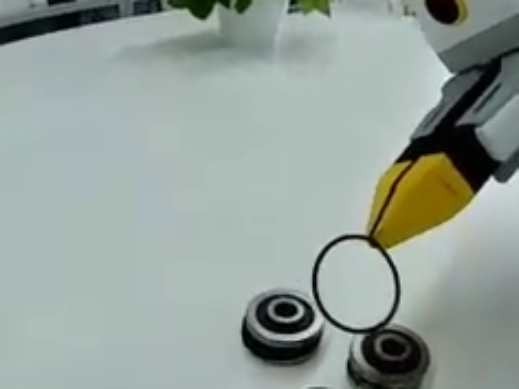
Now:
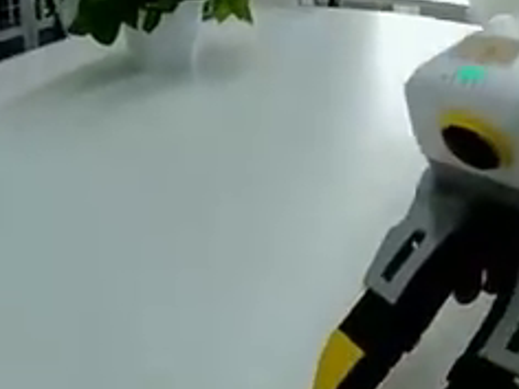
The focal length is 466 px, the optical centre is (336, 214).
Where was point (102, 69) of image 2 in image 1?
[193, 40]
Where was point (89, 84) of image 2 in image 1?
[179, 51]
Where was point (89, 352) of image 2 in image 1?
[155, 219]
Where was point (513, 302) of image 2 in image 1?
moved
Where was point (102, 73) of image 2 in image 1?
[192, 44]
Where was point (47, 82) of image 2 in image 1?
[141, 44]
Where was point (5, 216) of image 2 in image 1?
[101, 133]
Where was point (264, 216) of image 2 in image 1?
[309, 159]
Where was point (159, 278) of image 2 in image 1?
[218, 184]
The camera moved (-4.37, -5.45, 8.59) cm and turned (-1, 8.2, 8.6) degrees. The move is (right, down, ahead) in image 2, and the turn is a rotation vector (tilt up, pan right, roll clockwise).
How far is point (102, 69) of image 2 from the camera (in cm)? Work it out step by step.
In image 1: (193, 40)
Lens distortion: too large to triangulate
Depth ≈ 78.0 cm
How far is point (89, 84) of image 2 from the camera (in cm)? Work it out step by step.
In image 1: (179, 51)
Lens distortion: too large to triangulate
Depth ≈ 69.1 cm
